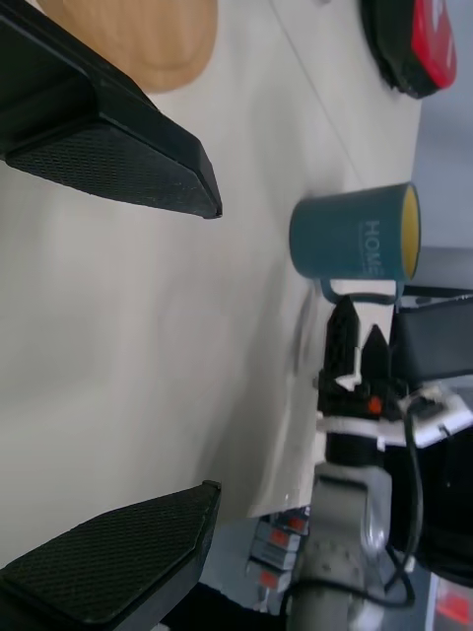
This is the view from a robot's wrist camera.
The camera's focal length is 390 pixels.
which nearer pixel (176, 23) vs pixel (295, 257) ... Pixel (176, 23)
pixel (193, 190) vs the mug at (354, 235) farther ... The mug at (354, 235)
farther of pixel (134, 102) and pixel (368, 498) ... Pixel (368, 498)
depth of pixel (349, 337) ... 32.7 centimetres
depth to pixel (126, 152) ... 6.5 centimetres
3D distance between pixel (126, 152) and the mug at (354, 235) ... 26.6 centimetres
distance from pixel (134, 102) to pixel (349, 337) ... 29.3 centimetres
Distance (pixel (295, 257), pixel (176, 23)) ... 19.3 centimetres
